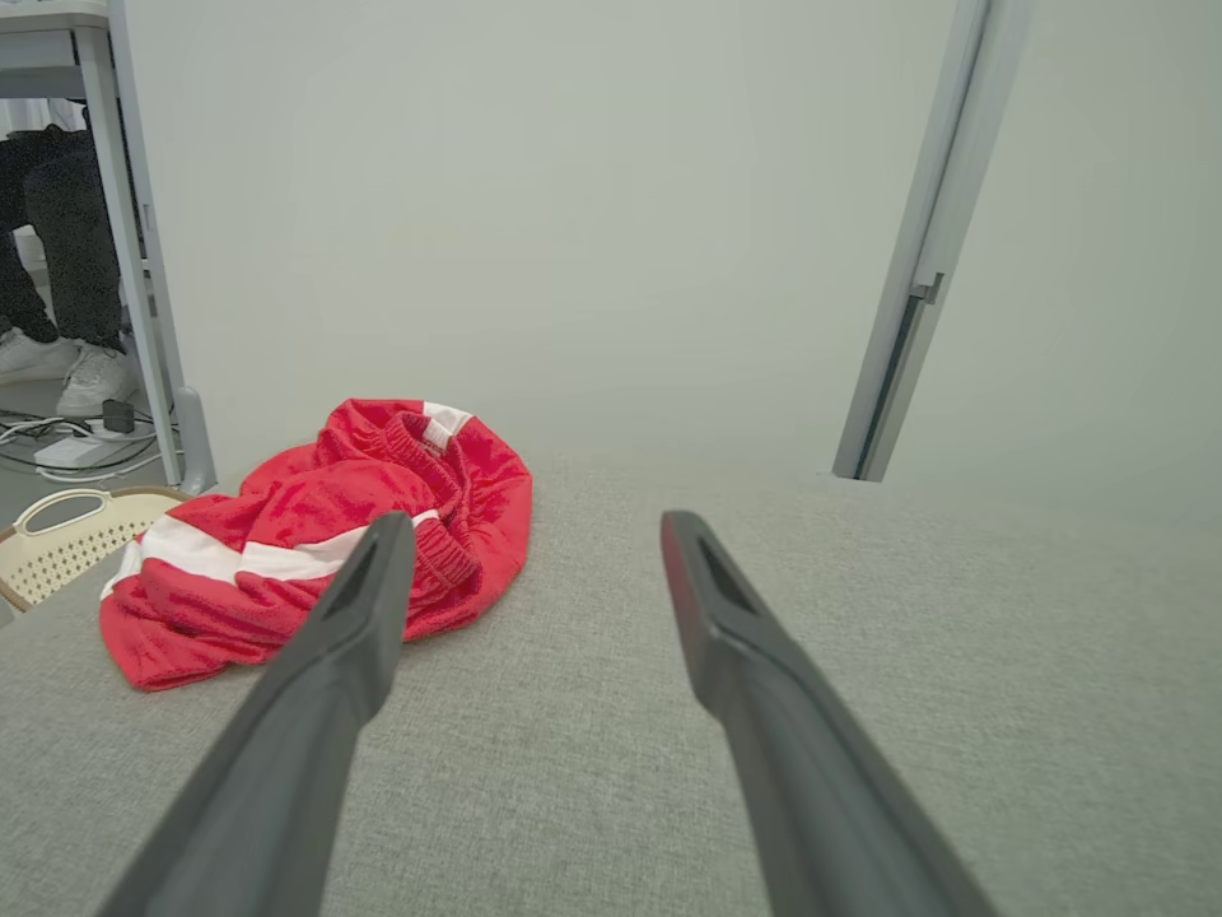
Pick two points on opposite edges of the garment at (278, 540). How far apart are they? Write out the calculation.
True span ≈ 23.0 cm
Opposite edges: (115, 572), (533, 490)
Apparent span = sqrt((533 - 115)^2 + (572 - 490)^2) = 426 px
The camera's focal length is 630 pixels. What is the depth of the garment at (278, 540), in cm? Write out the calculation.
Depth = focal length * true span / apparent span = 630 * 23.0 / 426 = 34.0 cm
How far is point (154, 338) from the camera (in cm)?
99.7
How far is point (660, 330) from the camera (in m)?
0.802
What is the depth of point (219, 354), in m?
0.938
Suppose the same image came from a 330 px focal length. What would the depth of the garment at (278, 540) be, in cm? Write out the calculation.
Depth = focal length * true span / apparent span = 330 * 23.0 / 426 = 17.8 cm
